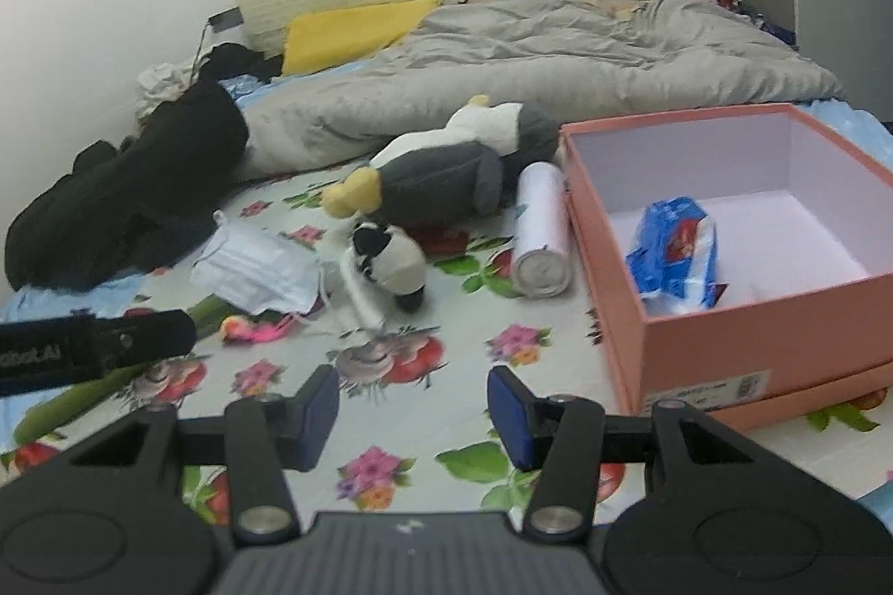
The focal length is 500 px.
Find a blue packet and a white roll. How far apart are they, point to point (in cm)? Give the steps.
Blue packet: at (676, 252), depth ~ 39.6 cm
White roll: at (542, 228), depth ~ 47.9 cm
Gap across the image ~ 10.8 cm
Depth gap = 47.9 - 39.6 = 8.3 cm
Total distance = sqrt(gap across the image**2 + depth gap**2) = sqrt(10.8**2 + 8.3**2) = 13.6 cm
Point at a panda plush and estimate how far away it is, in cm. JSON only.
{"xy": [395, 261], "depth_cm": 47.1}
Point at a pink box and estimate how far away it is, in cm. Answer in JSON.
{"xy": [733, 326], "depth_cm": 23.9}
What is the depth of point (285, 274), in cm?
54.8
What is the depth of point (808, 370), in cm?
25.0
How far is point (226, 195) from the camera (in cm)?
90.6
